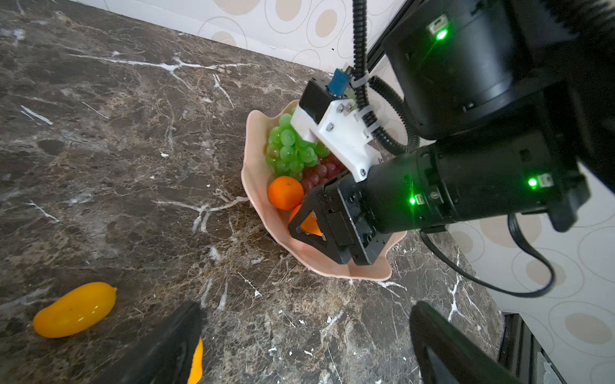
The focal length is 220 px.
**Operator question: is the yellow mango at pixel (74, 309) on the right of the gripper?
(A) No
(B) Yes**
A

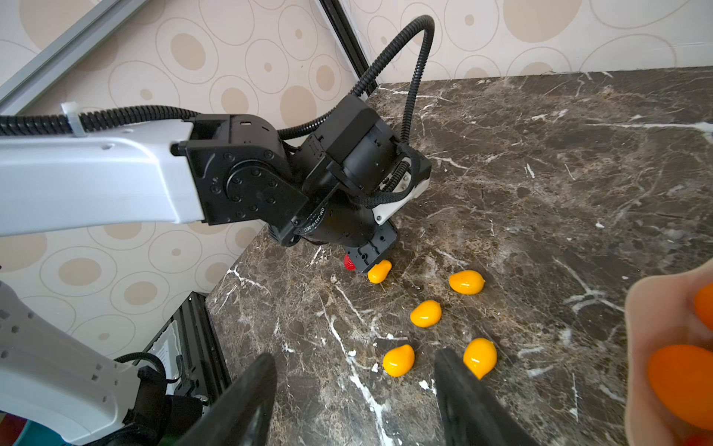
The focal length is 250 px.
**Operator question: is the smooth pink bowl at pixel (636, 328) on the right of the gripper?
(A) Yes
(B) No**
A

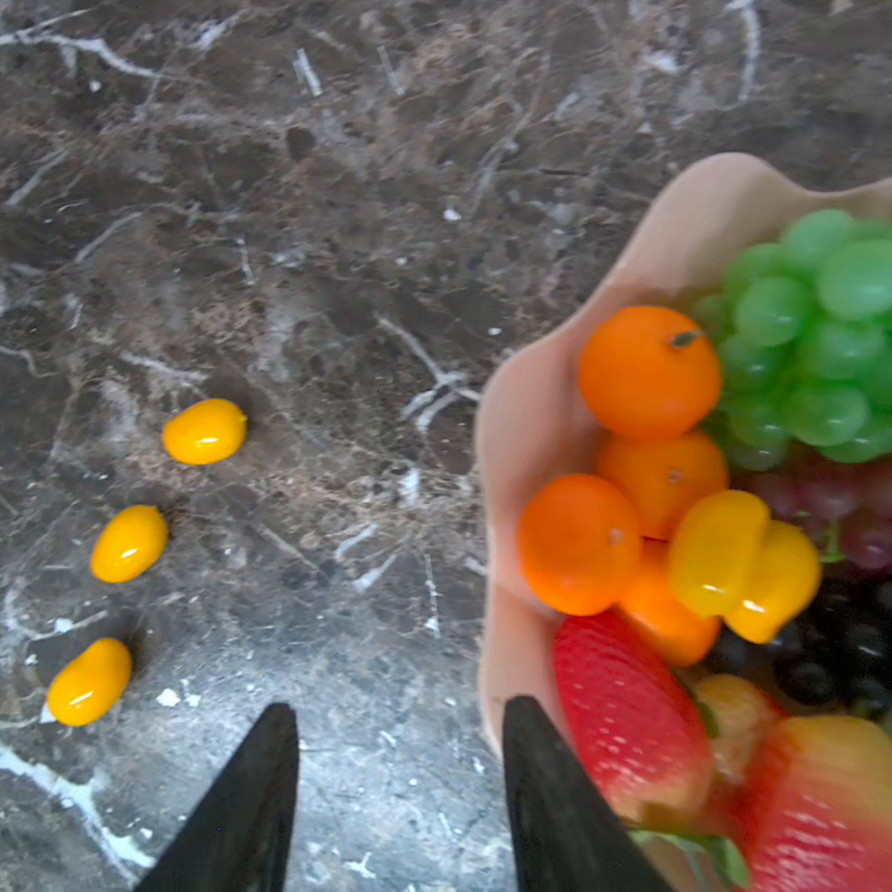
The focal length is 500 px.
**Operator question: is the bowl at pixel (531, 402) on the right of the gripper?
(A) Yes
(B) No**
A

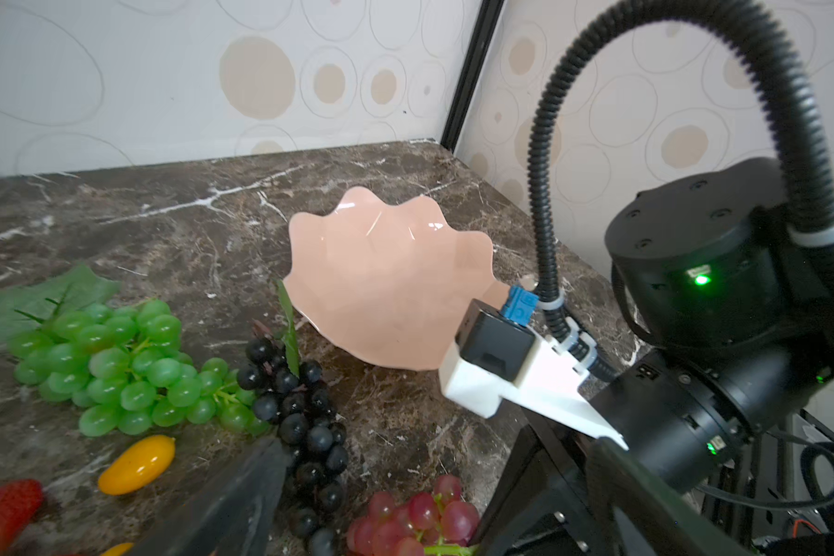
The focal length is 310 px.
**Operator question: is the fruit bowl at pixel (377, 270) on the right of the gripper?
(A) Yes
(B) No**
B

